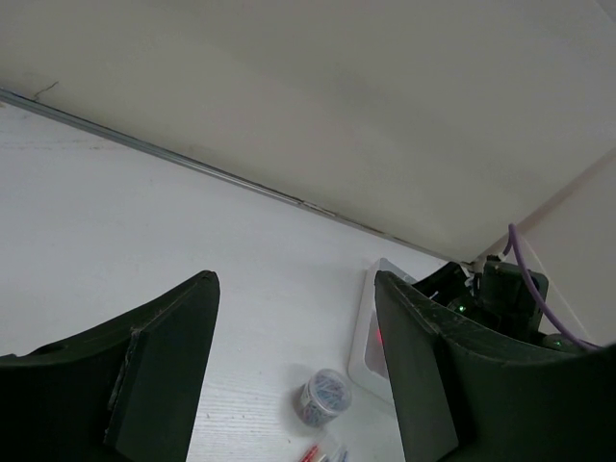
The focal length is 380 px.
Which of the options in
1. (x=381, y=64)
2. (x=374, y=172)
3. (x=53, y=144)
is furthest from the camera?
(x=374, y=172)

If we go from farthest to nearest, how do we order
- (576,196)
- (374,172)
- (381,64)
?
(576,196), (374,172), (381,64)

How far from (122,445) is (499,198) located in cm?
94.7

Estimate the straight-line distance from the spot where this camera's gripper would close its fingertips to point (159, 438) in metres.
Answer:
0.074

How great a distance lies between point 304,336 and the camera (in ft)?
1.869

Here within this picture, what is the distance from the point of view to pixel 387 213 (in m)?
0.869

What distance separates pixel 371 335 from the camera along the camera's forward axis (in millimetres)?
638

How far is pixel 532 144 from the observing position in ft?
2.539

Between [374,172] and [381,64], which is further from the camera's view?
[374,172]

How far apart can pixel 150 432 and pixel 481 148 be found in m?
0.814

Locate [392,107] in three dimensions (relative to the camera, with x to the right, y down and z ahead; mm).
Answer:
(146, -231, 673)

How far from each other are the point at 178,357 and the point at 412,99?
66.4 cm

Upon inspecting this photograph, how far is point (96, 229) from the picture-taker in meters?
0.497

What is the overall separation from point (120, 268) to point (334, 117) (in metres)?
0.429

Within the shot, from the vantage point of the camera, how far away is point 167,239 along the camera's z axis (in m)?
0.549

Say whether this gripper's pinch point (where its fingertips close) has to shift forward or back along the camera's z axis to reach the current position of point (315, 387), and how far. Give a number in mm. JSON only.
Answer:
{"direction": "forward", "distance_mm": 321}

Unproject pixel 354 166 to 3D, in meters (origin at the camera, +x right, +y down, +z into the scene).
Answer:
(0.089, -0.142, 0.759)

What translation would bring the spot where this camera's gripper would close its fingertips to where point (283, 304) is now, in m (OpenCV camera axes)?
(-0.037, 0.090, 0.438)

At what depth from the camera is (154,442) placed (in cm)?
8.9

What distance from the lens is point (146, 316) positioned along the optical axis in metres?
0.095

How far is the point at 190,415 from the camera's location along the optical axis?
0.374 ft

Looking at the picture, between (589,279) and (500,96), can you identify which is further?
(589,279)

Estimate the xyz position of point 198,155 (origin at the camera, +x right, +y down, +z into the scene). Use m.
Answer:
(-0.207, -0.150, 0.694)

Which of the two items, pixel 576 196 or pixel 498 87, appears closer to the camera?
pixel 498 87

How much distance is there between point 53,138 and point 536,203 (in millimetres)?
1000

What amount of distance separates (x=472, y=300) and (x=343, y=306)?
228 millimetres

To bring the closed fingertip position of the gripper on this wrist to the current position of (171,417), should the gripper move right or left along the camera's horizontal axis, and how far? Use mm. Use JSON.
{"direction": "left", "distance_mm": 31}
